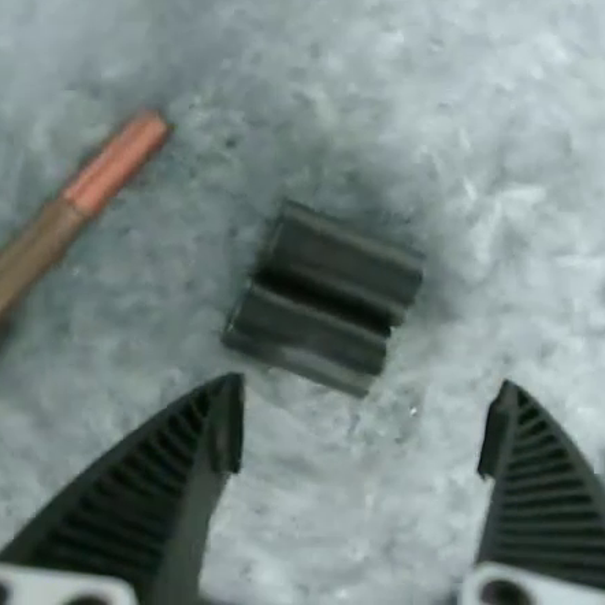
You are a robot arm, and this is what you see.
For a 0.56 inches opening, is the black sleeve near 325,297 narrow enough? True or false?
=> False
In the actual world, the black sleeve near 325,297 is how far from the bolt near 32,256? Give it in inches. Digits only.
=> 2.5
